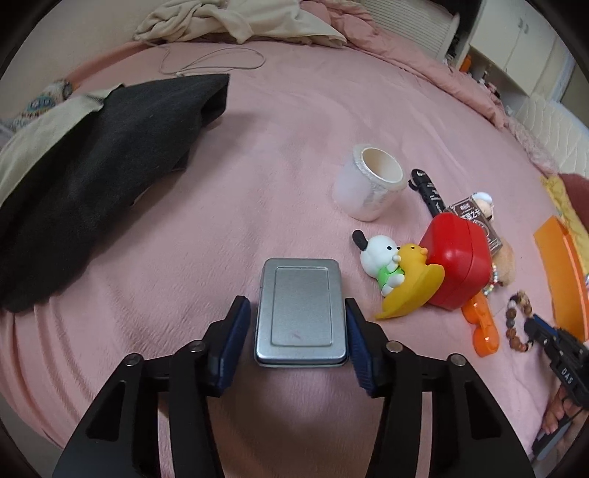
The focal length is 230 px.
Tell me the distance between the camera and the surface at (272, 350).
0.09 m
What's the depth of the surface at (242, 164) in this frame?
0.17 m
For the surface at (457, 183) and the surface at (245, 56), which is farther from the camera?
the surface at (245, 56)
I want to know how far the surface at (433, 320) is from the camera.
0.13 m
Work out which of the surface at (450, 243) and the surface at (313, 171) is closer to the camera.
the surface at (450, 243)
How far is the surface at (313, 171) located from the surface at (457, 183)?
0.20 m
